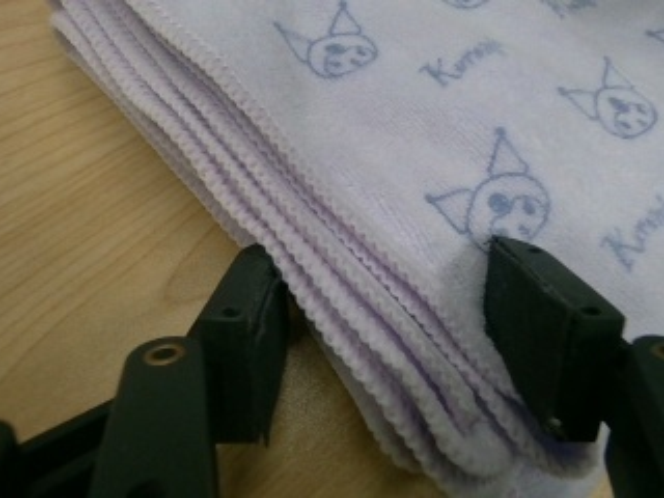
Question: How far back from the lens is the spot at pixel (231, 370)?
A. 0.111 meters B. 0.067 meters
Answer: B

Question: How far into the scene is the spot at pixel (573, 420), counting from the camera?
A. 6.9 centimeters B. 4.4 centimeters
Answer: A

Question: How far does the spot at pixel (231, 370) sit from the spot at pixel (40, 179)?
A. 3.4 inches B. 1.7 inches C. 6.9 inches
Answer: A

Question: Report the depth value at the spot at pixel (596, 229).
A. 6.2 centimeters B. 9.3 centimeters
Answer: B

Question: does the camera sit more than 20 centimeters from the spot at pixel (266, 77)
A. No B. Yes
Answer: A

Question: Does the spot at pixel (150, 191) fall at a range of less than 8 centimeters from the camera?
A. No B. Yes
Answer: A

